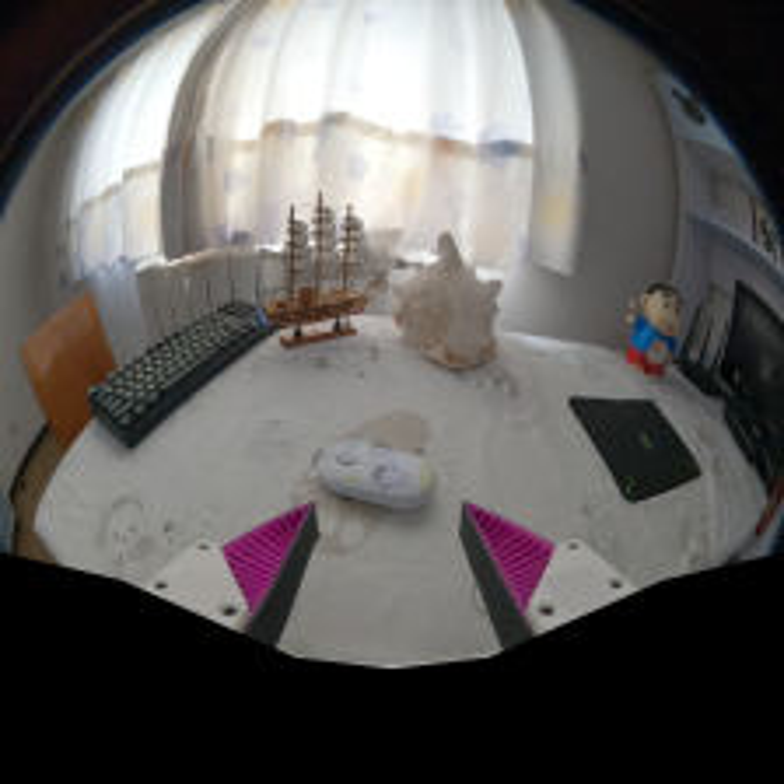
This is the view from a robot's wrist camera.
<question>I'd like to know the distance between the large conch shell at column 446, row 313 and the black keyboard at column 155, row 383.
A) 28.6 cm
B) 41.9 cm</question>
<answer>B</answer>
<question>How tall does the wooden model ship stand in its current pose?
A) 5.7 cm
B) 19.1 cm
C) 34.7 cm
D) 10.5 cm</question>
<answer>B</answer>
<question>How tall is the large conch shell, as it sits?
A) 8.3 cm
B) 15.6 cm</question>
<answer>B</answer>
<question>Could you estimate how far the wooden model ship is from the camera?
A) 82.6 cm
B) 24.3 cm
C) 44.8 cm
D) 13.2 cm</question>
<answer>C</answer>
